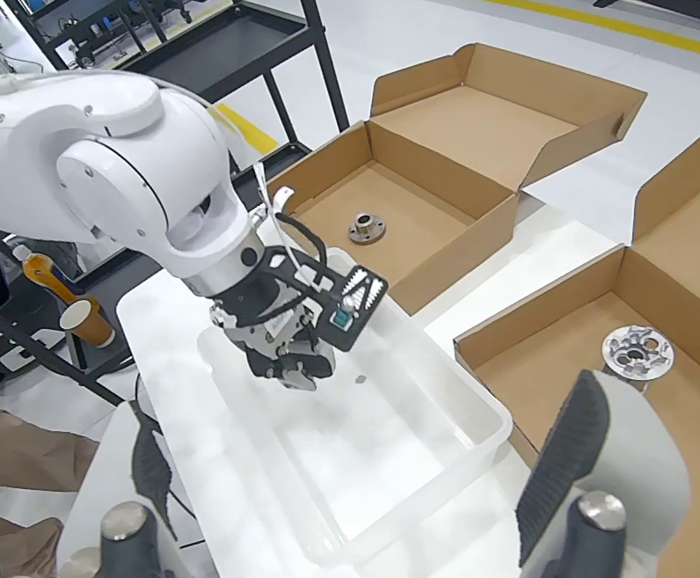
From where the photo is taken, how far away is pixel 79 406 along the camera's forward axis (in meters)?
1.400

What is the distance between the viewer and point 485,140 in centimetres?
63.0

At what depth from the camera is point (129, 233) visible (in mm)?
306

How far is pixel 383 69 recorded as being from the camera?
2.161 meters

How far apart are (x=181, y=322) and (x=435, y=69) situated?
1.891 feet

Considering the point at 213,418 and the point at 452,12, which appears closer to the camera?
the point at 213,418

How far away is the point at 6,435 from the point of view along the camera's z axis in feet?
2.796

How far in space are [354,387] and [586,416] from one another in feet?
1.347

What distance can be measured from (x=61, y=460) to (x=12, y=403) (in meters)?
0.771

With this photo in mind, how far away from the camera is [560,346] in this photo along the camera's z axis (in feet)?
1.436

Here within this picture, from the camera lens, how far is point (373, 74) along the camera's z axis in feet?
7.080

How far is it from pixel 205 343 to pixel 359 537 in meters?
0.276

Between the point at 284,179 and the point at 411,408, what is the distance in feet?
1.408

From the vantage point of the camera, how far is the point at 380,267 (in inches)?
23.26

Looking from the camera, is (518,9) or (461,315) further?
(518,9)

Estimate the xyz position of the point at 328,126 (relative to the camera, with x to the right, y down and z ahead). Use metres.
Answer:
(-0.102, -0.685, 1.958)

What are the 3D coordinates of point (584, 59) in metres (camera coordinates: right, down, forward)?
(0.944, -0.927, 1.767)

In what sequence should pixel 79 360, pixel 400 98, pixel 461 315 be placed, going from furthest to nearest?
pixel 79 360 → pixel 400 98 → pixel 461 315

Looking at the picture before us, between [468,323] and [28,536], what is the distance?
117.7 cm

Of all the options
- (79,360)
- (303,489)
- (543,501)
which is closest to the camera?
(543,501)

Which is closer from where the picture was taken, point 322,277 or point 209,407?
point 322,277

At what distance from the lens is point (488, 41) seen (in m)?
2.056

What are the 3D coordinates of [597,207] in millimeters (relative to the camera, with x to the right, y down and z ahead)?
(742, -241, 1271)
